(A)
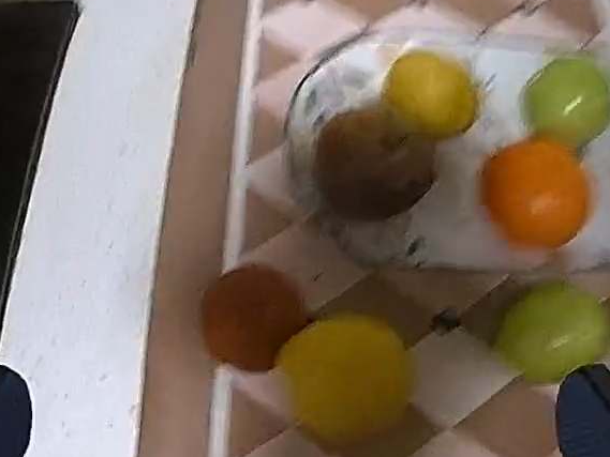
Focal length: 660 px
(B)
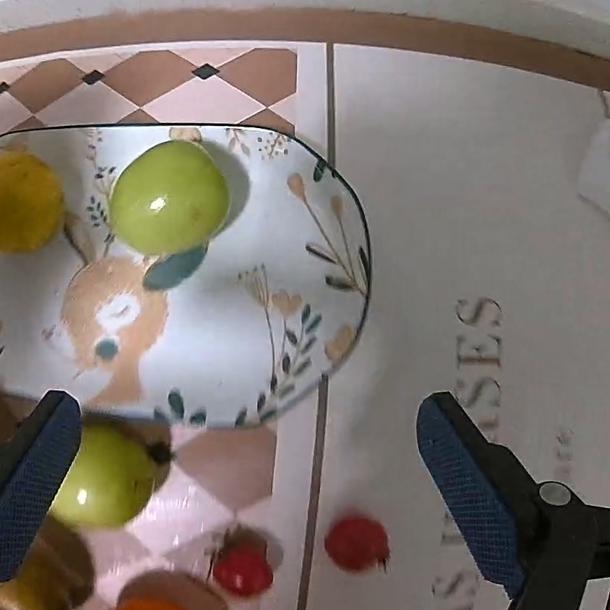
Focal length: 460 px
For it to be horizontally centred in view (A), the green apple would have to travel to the left.
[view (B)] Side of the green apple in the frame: left.
